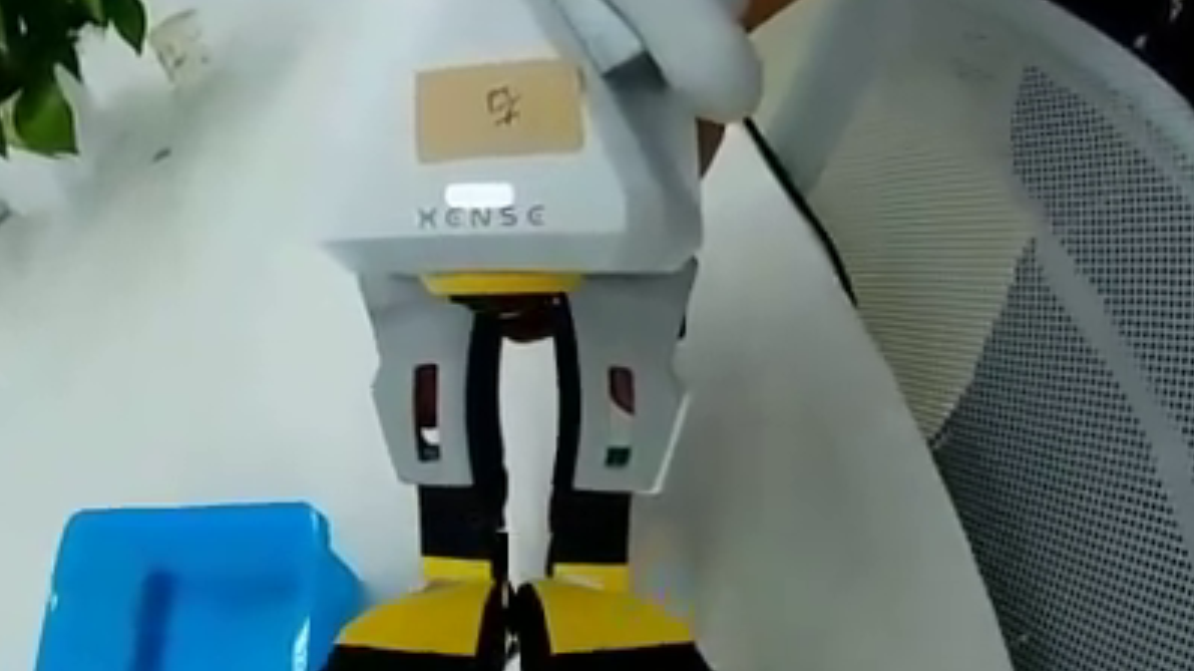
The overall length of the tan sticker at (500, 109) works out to 0.025 m.
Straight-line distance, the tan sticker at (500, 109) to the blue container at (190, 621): 0.247 m.
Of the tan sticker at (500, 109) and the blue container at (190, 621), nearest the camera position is the tan sticker.
